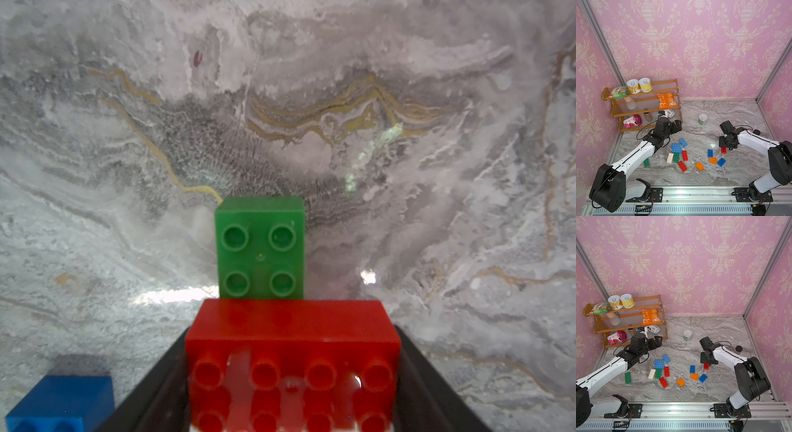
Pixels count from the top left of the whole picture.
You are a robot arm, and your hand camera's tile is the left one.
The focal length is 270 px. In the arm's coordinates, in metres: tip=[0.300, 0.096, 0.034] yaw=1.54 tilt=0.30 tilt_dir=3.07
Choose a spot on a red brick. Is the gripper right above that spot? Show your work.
Red brick: at (293, 372)
Where the gripper would land: (290, 341)
Offset right in the image ≈ 0.001 m
Offset up in the image ≈ 0.004 m
Image right, in the arm's axes = (cos(yaw), sin(yaw)) = (cos(1.54), sin(1.54)) = (0.031, 1.000)
Image up, in the arm's axes = (-sin(yaw), cos(yaw)) = (-1.000, 0.031)
Move = offset right · image right + offset up · image up = 0.001 · (0.031, 1.000) + 0.004 · (-1.000, 0.031) = (-0.004, 0.001) m
Target = tip + move = (0.300, 0.096) + (-0.004, 0.001) = (0.296, 0.097) m
Length of the move = √((-0.004)² + 0.001²) = 0.004 m
Lined up (within 0.02 m)? 0.004 < 0.02, so yes
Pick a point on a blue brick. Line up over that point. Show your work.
Blue brick: at (60, 403)
Where the gripper would land: (290, 341)
Offset right in the image ≈ -0.100 m
Offset up in the image ≈ -0.040 m
Image right, in the arm's axes = (cos(yaw), sin(yaw)) = (cos(1.54), sin(1.54)) = (0.031, 1.000)
Image up, in the arm's axes = (-sin(yaw), cos(yaw)) = (-1.000, 0.031)
Move = offset right · image right + offset up · image up = -0.100 · (0.031, 1.000) + (-0.040) · (-1.000, 0.031) = (0.037, -0.101) m
Target = tip + move = (0.300, 0.096) + (0.037, -0.101) = (0.337, -0.005) m
Length of the move = √(0.037² + (-0.101)²) = 0.108 m
Lined up already (within 0.02 m)? 0.108 ≥ 0.02, so no
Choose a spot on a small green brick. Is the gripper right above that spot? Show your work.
Small green brick: at (260, 247)
Where the gripper would land: (290, 341)
Offset right in the image ≈ -0.011 m
Offset up in the image ≈ 0.032 m
Image right, in the arm's axes = (cos(yaw), sin(yaw)) = (cos(1.54), sin(1.54)) = (0.031, 1.000)
Image up, in the arm's axes = (-sin(yaw), cos(yaw)) = (-1.000, 0.031)
Move = offset right · image right + offset up · image up = -0.011 · (0.031, 1.000) + 0.032 · (-1.000, 0.031) = (-0.032, -0.010) m
Target = tip + move = (0.300, 0.096) + (-0.032, -0.010) = (0.268, 0.086) m
Length of the move = √((-0.032)² + (-0.010)²) = 0.034 m
Lined up (within 0.02 m)? 0.034 ≥ 0.02, so no
